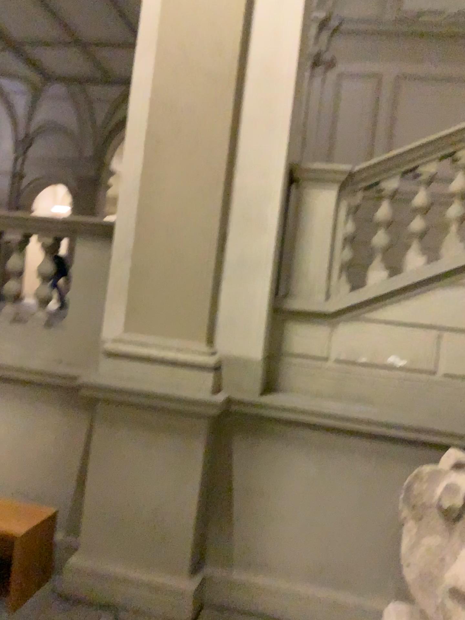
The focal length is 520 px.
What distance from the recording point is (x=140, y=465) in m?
3.08

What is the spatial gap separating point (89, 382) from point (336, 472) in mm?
1584

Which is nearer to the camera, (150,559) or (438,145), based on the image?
(150,559)

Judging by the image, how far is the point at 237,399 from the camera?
125 inches

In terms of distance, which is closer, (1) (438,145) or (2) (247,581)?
(2) (247,581)

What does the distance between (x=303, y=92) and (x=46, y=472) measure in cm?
296

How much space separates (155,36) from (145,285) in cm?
160

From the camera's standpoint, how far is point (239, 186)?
3246 mm

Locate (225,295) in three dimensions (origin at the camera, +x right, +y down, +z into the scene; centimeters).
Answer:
(-4, -5, 323)

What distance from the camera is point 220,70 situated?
10.3ft

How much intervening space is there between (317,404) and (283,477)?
19.2 inches

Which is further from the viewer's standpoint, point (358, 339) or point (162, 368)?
point (358, 339)

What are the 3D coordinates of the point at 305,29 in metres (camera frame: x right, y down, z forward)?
(0.46, -1.70, 3.20)

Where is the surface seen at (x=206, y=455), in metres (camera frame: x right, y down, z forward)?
(-0.16, 0.95, 3.24)

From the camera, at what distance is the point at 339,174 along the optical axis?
3502 millimetres

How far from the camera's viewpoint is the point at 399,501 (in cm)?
209

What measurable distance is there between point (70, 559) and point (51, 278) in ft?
5.96

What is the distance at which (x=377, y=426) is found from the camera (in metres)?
3.13

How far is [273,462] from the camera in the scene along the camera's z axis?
10.4 feet

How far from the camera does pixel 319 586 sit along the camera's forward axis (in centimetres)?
308

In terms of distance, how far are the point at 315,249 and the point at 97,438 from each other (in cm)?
186
